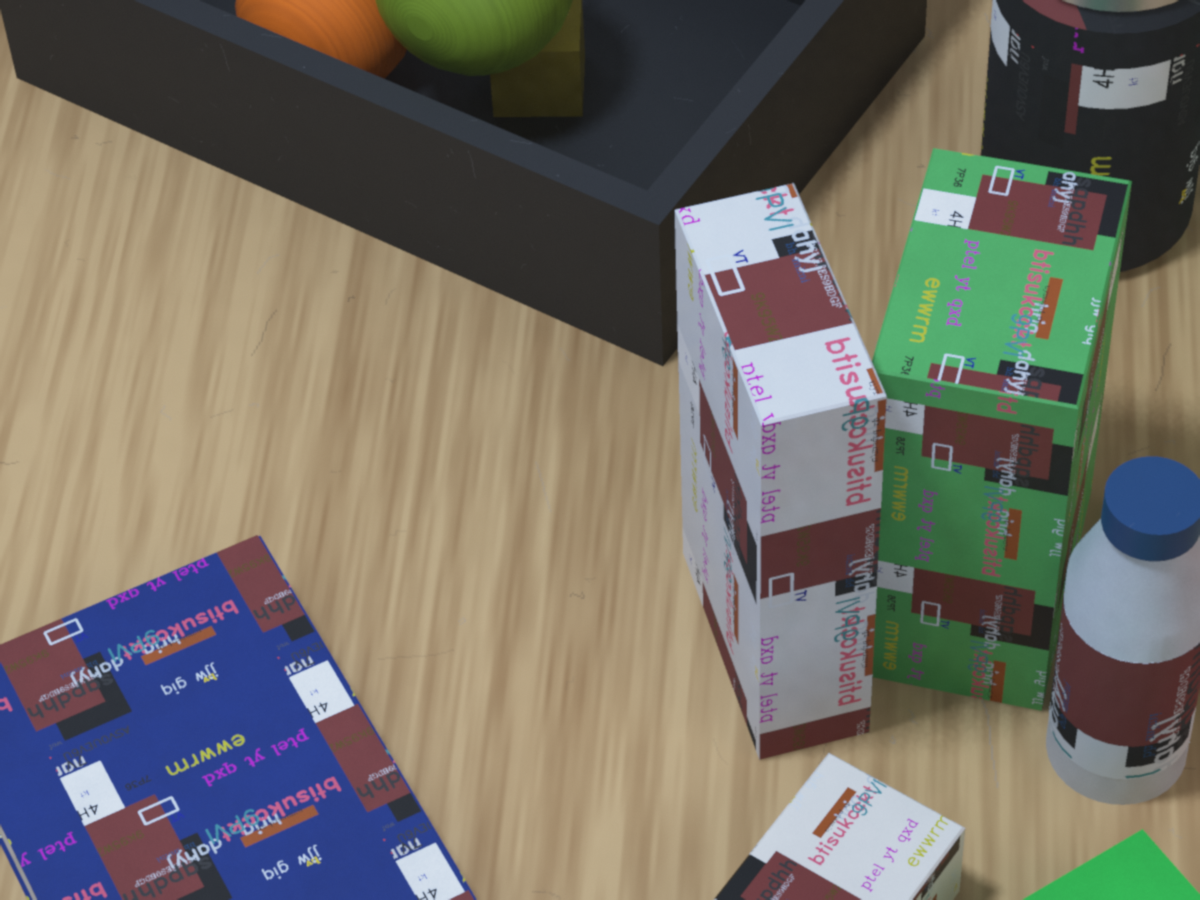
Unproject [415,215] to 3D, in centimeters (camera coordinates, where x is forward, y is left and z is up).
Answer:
(121.2, 6.8, 8.7)

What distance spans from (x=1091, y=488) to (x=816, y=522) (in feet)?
0.619

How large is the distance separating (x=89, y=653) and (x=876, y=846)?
0.874 feet

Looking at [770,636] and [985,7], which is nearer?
[770,636]

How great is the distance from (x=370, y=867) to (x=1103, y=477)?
30.7 centimetres

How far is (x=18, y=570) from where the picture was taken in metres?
1.143

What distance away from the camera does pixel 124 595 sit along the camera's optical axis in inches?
42.91

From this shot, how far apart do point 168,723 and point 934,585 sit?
0.251 m

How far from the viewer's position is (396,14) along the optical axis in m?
1.202

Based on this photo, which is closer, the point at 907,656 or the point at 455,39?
the point at 907,656

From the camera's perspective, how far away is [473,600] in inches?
44.39

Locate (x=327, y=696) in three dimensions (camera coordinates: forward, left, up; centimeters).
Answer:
(106.1, 8.8, -8.0)

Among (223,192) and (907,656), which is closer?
(907,656)

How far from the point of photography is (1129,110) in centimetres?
114.0

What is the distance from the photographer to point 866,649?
104.9 centimetres

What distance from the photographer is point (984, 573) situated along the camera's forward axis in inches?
40.98

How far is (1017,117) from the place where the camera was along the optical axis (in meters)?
1.164

